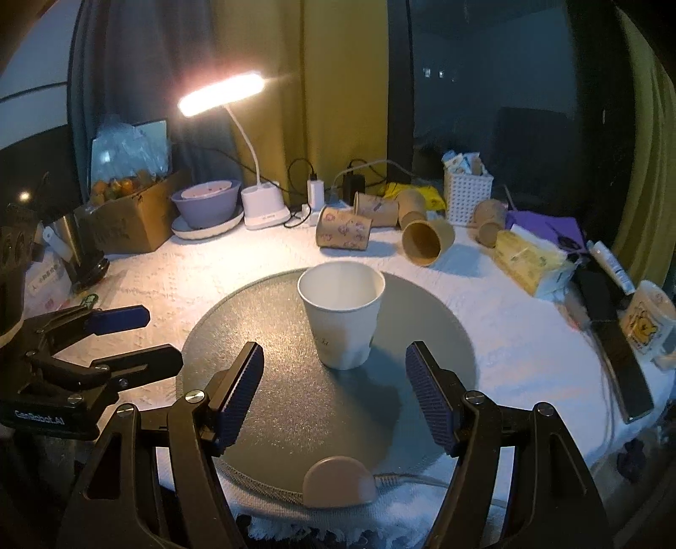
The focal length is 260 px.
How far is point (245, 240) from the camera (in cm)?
48.9
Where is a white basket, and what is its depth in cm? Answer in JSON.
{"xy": [463, 191], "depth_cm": 47.3}
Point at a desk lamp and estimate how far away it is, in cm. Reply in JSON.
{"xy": [261, 201], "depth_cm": 54.8}
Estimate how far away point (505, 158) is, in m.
0.630
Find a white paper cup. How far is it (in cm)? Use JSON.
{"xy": [341, 294], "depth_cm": 24.2}
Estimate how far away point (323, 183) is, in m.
0.522
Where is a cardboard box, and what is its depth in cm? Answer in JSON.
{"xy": [134, 224], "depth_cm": 41.1}
